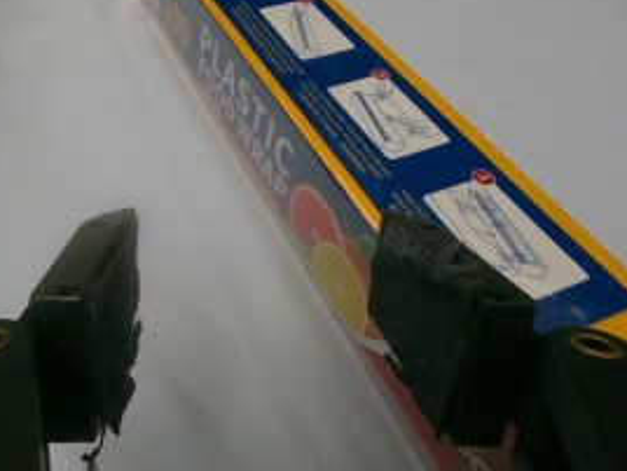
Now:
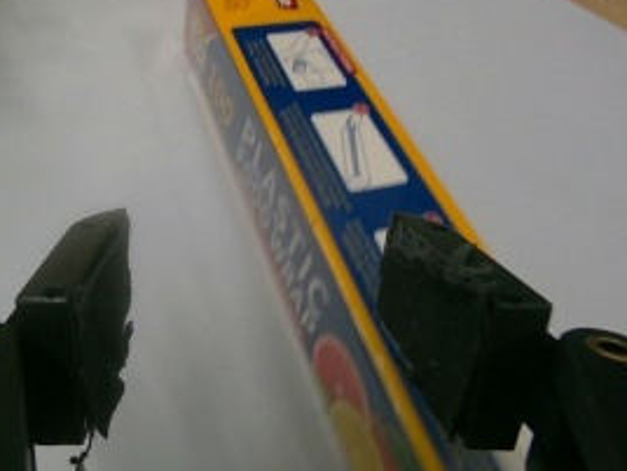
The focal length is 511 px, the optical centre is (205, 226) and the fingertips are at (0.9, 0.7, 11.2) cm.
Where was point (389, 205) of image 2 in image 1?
[339, 64]
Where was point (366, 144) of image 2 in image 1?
[313, 25]
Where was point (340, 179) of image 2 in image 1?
[291, 51]
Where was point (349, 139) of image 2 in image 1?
[297, 23]
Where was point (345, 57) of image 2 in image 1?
out of view
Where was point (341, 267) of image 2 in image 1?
[305, 122]
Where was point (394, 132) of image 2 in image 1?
[340, 15]
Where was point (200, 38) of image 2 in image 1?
out of view
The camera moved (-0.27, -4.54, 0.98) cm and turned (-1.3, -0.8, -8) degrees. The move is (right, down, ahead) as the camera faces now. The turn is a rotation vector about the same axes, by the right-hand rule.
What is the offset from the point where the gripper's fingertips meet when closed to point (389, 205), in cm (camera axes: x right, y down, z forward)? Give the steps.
Match in image 1: (339, 64)
Lens distortion: small
With the camera's turn undone = (339, 64) rotated by (1.3, 0.8, 8) degrees = (370, 72)
Disparity in y = 72 - 205 = -133 px
Pixels from centre = 72 - 226 = -154 px
Depth = (focal length * move down - pixels from centre * move ahead) / disparity = (511 * (-4.54) - (-154) * 0.98) / (-133) = (-2319.94 - (-150.92)) / (-133) = -2169.02 / (-133) = 16.3 cm
Right of the camera = (x - centre x) * depth / focal length = (389 - 205) * 16.3 / 511 = 5.9 cm
Down from the camera = (y - centre y) * depth / focal length = (205 - 226) * 16.3 / 511 = -0.7 cm
Offset = (right, down, depth) - fingertips = (5.9, -0.7, 16.3) - (0.9, 0.7, 11.2) = (5.0, -1.4, 5.1) cm
If I closed now, would that point be between the fingertips? no
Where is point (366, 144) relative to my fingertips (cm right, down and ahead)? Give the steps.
Match in image 1: (313, 25)
Lens distortion: small
With the camera's turn undone = (313, 25) rotated by (1.3, 0.8, 8) degrees = (350, 29)
Disparity in y = 29 - 144 = -115 px
Pixels from centre = 29 - 226 = -197 px
Depth = (focal length * move down - pixels from centre * move ahead) / disparity = (511 * (-4.54) - (-197) * 0.98) / (-115) = (-2319.94 - (-193.06)) / (-115) = -2126.88 / (-115) = 18.5 cm
Right of the camera = (x - centre x) * depth / focal length = (366 - 205) * 18.5 / 511 = 5.8 cm
Down from the camera = (y - centre y) * depth / focal length = (144 - 226) * 18.5 / 511 = -3.0 cm
Offset = (right, down, depth) - fingertips = (5.8, -3.0, 18.5) - (0.9, 0.7, 11.2) = (4.9, -3.7, 7.3) cm
If I closed now, would that point be between the fingertips? no
